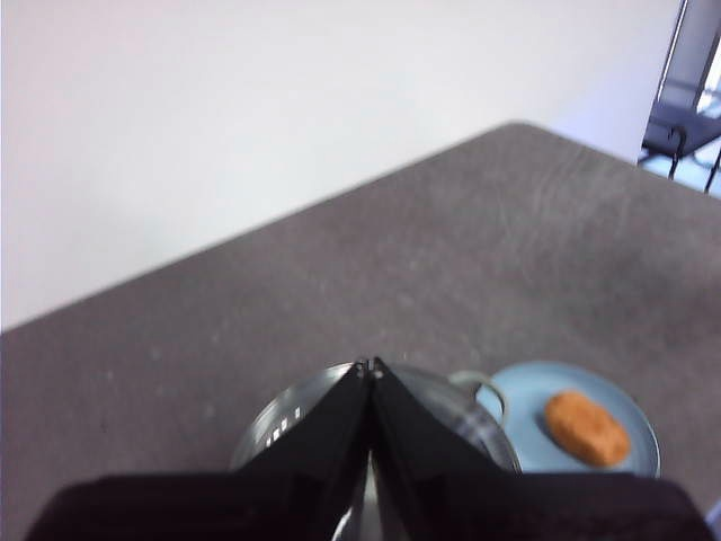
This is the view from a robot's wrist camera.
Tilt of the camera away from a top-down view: 50 deg
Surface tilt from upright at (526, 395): 88 deg
